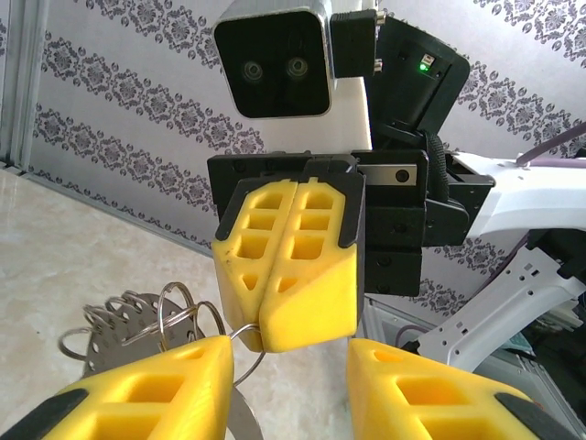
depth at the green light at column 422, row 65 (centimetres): 20.4
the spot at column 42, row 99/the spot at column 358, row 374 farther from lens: spot at column 42, row 99
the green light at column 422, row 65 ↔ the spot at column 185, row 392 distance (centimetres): 20.7
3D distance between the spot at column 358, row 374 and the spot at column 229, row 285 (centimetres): 5.2
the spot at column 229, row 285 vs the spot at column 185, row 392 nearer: spot at column 185, row 392
